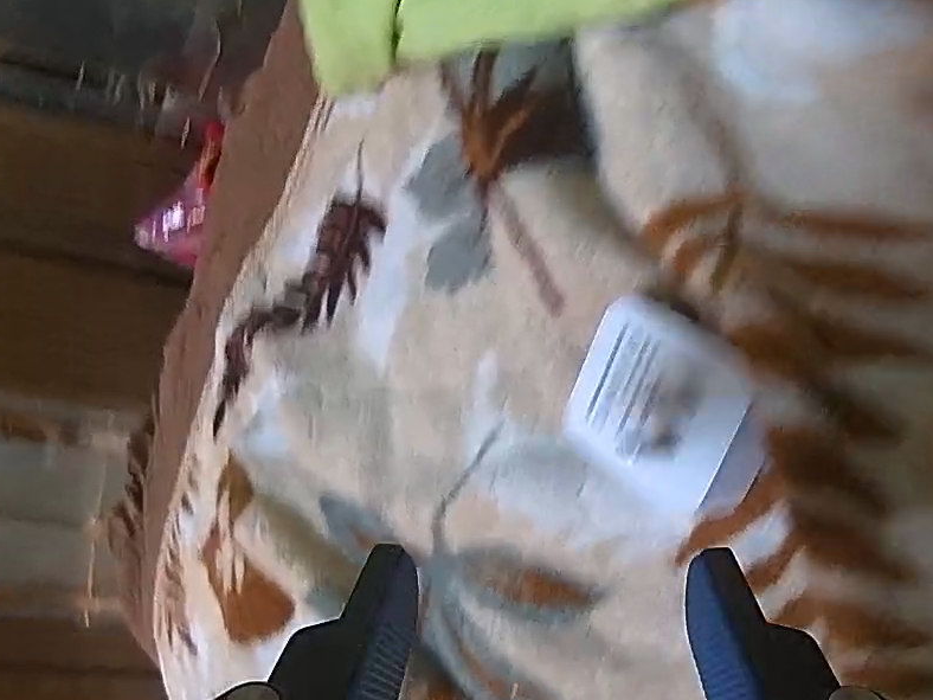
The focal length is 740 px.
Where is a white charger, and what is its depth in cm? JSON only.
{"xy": [658, 415], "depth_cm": 16.8}
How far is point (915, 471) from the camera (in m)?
0.135
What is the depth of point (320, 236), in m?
0.350
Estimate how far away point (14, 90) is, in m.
0.659
